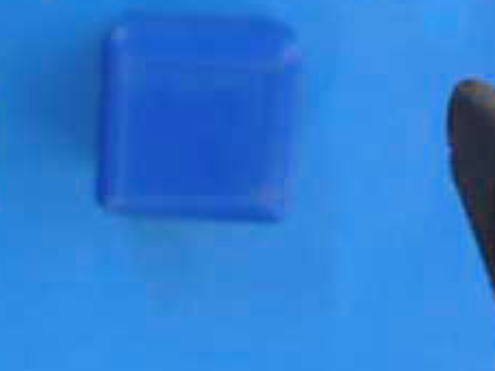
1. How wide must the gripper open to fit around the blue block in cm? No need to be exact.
4
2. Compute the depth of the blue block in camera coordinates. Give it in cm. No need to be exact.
28
